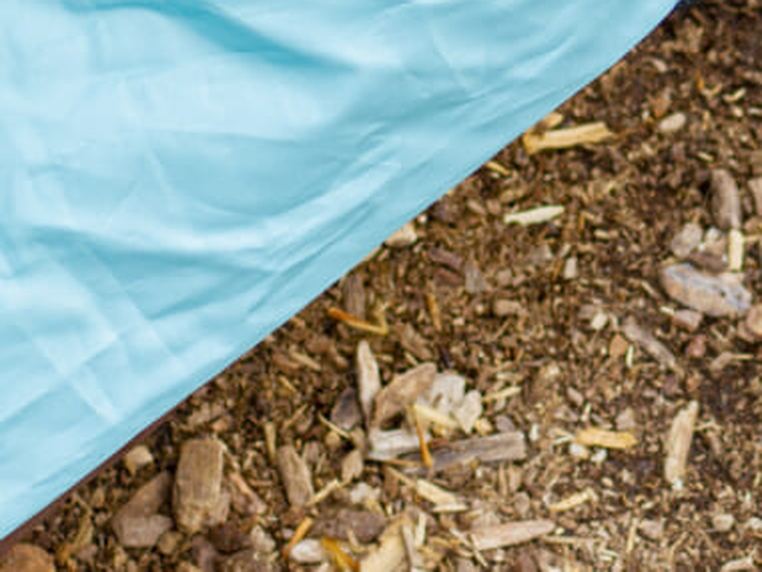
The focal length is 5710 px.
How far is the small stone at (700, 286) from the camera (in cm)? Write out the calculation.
Opposite edges: (659, 279), (751, 299)
True size ≈ 2.3 cm
Apparent size = √((751 − 659)² + (299 − 279)²) = 94 px
Distance from the camera = focal length × true size / apparent size = 5710 × 2.3 / 94 = 139.7 cm
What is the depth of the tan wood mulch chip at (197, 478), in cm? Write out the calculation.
Opposite edges: (191, 439), (201, 531)
True size ≈ 2.2 cm
Apparent size = √((201 − 191)² + (531 − 439)²) = 93 px
Distance from the camera = focal length × true size / apparent size = 5710 × 2.2 / 93 = 135.1 cm
